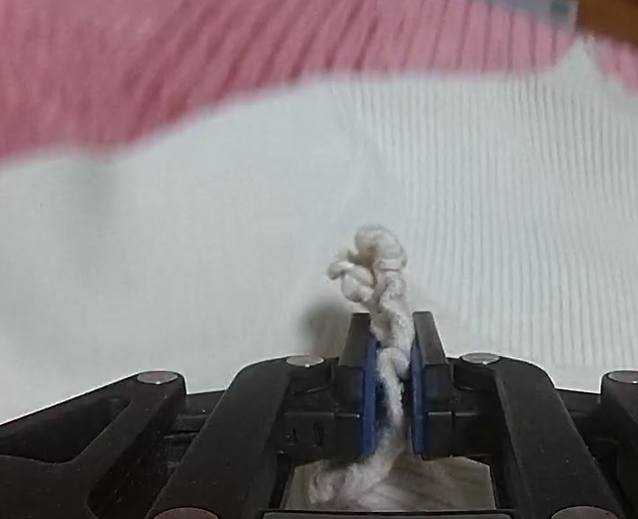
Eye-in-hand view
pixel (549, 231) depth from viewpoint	24.4 cm
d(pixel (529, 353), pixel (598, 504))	15.0 cm
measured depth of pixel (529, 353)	21.2 cm
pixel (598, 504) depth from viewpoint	6.6 cm
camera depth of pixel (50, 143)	24.6 cm
